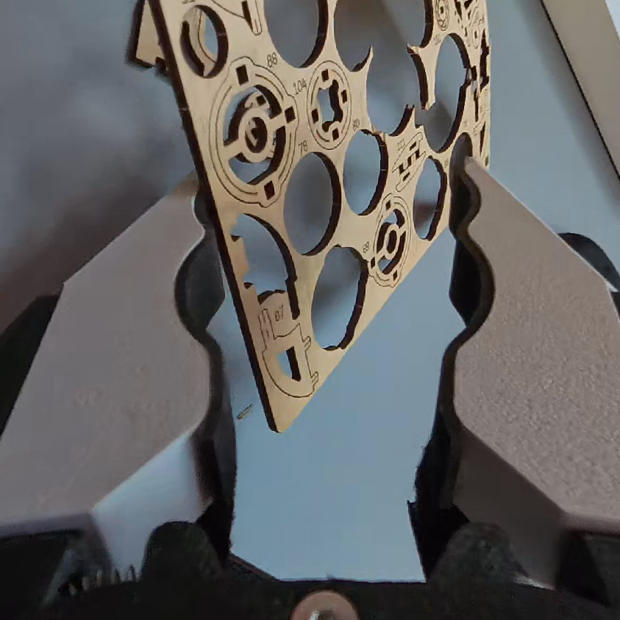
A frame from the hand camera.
The spot at <580, 365> is at a depth of 7.9 centimeters.
Of the two, the spot at <416, 364> and the spot at <432, 3>, the one nearest the camera is the spot at <432, 3>.
The spot at <154, 461> has a depth from the camera of 7.2 centimeters.
From the viewpoint of this photo, the spot at <56, 534> is 6.8 centimeters away.
The camera's distance to the spot at <87, 579> comes out to 7.0 centimeters.
The depth at the spot at <527, 313> is 8.7 centimeters.
Between the spot at <432, 3> and the spot at <87, 579>, the distance is 15.9 centimeters.
